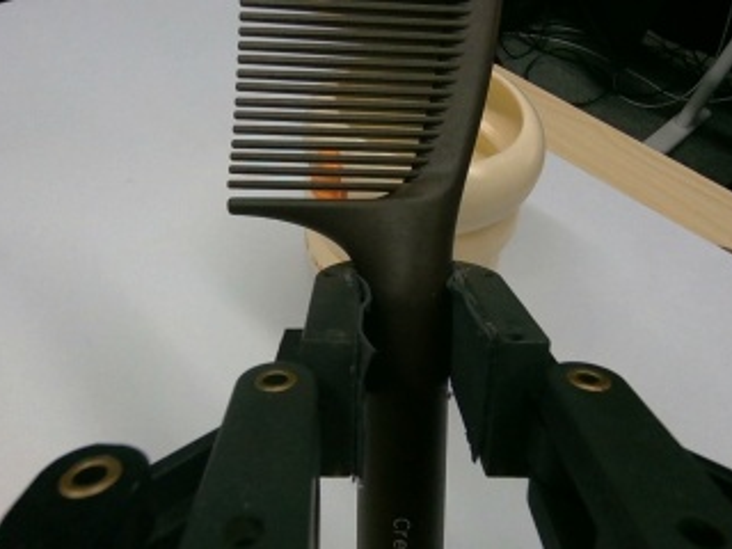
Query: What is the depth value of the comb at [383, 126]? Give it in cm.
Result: Its depth is about 9.5 cm.
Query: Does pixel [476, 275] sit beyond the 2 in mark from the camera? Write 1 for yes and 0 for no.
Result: 1
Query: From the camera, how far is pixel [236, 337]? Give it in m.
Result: 0.243 m.
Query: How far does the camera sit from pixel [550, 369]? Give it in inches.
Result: Estimated at 2.9 in.
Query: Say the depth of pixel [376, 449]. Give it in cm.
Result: It's about 9.7 cm away.
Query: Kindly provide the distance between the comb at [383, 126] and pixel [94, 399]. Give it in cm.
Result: It's about 19.5 cm.
